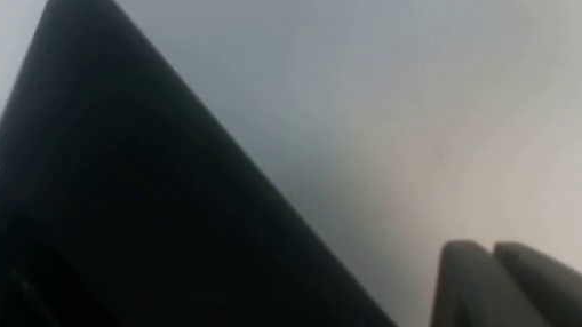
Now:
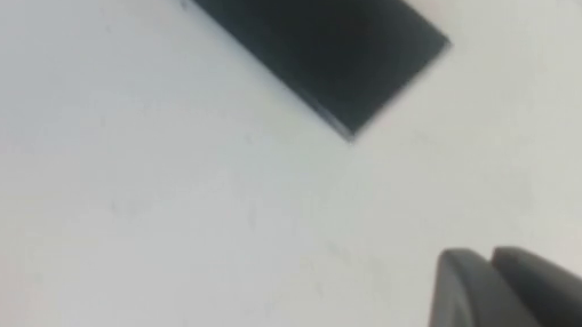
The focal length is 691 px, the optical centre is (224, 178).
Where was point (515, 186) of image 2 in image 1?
out of view
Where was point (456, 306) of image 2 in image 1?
on the gripper
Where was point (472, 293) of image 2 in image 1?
on the gripper
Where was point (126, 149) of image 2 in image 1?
out of view
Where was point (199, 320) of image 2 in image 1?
out of view
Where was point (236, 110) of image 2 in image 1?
out of view
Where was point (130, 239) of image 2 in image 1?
out of view
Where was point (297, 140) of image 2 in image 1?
out of view
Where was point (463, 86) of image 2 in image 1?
out of view
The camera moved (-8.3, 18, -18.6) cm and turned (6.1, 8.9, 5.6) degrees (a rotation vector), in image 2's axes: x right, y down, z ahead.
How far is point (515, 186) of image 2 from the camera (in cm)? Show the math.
In image 1: out of view, so can't triangulate
Depth by eye ≈ 37.8 cm
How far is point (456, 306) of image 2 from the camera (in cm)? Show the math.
In image 1: it moves with the camera, so can't triangulate
Depth by eye ≈ 9.9 cm
